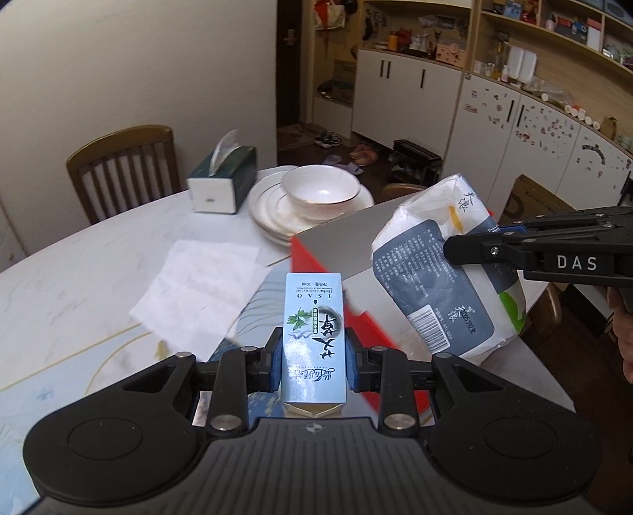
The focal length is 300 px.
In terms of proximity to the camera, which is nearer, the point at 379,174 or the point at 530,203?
the point at 530,203

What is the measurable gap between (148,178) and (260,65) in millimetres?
667

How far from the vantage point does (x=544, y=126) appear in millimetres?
1163

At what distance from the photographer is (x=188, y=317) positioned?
351mm

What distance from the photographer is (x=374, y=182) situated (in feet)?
7.207

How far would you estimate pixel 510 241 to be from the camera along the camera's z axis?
127 mm

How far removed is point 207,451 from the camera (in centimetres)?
4.8

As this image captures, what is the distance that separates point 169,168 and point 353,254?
931 mm

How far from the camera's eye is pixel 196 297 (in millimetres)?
375

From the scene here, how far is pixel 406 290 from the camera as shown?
180 mm

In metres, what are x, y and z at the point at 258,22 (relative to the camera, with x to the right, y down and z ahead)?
(-0.227, -0.992, 0.901)

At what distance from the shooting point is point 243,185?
1.730ft

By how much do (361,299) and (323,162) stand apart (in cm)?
218.1

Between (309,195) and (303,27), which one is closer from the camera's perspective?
(309,195)

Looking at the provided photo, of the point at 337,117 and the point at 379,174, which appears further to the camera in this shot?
the point at 337,117

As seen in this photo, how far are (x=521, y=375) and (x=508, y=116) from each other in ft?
5.629

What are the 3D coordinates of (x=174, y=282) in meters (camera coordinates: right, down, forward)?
(-0.198, 0.026, 0.390)

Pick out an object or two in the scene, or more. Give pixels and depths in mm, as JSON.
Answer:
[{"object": "red-edged white box", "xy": [344, 238], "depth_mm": 356}, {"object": "white paper sheet", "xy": [202, 285], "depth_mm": 390}, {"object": "pack", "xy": [439, 269], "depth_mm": 170}, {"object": "marble table", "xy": [79, 269], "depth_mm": 399}, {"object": "small pale-blue carton", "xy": [315, 317], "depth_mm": 140}, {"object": "green tissue box", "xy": [224, 180], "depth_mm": 468}]
